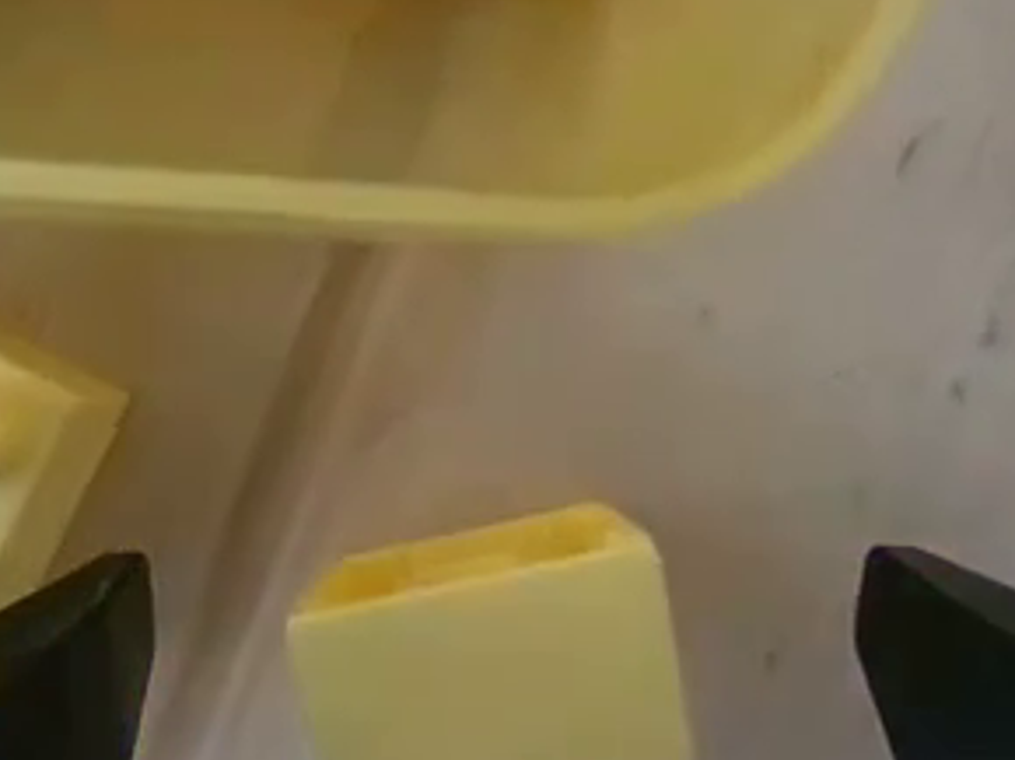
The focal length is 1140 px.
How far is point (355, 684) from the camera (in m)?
0.10
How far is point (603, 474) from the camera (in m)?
0.13
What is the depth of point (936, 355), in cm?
12.5
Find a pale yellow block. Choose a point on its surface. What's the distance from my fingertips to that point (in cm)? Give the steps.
Where the fingertips would meet: pixel (513, 594), depth ≈ 11.0 cm
Pale yellow block: pixel (491, 674), depth ≈ 9.5 cm
Ahead = object depth - fingertip depth = 9.5 - 11.0 = -1.5 cm
Right of the fingertips ≈ -0.3 cm
Down from the fingertips ≈ 0.4 cm
Straight-line distance = sqrt(ahead^2 + right^2 + down^2) = sqrt((-1.5)^2 + (-0.3)^2 + 0.4^2) = 1.6 cm
